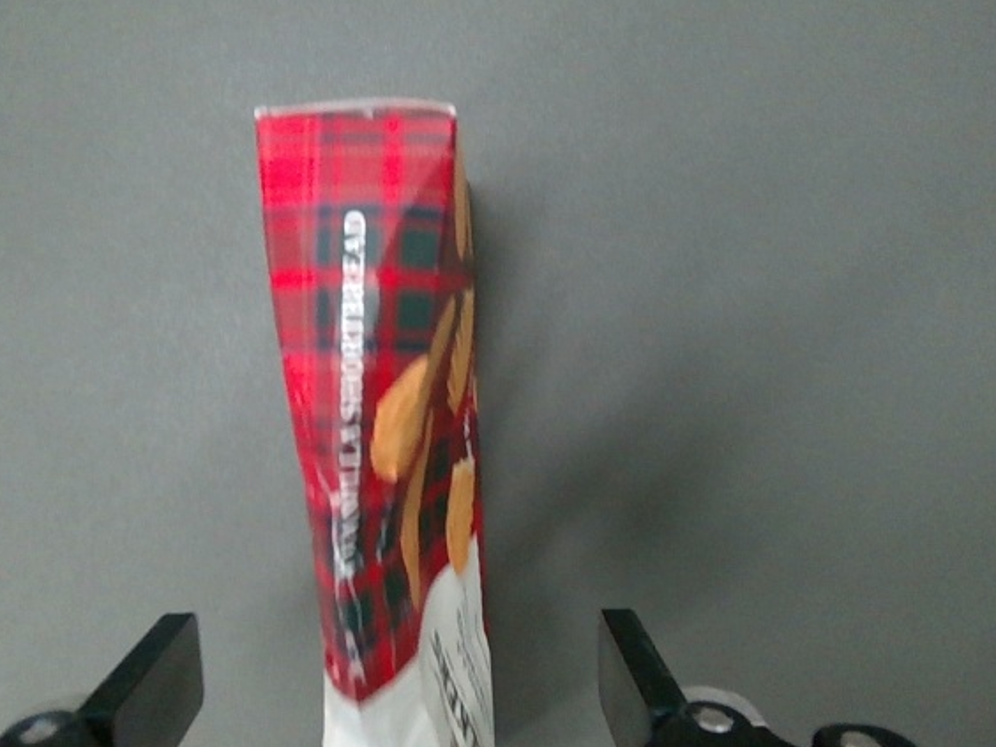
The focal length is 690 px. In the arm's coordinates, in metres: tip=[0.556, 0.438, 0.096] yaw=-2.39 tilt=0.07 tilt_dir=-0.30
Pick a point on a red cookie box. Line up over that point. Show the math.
Red cookie box: at (387, 495)
Going straight down, the gripper lands at: (394, 616)
Gap right in the picture ≈ 0.000 m
Gap up in the picture ≈ 0.031 m
Picture right, in the arm's axes = (cos(yaw), sin(yaw)) = (cos(-2.39), sin(-2.39)) = (-0.731, -0.683)
Picture up, in the arm's axes = (-sin(yaw), cos(yaw)) = (0.683, -0.731)
Move = gap right · picture right + gap up · picture up = 0.000 · (-0.731, -0.683) + 0.031 · (0.683, -0.731) = (0.021, -0.023) m
New position = tip + move = (0.556, 0.438) + (0.021, -0.023) = (0.577, 0.415) m
Length of the move = √(0.021² + (-0.023)²) = 0.031 m
Lined up before moving (within 0.02 m)? 0.031 ≥ 0.02, so no
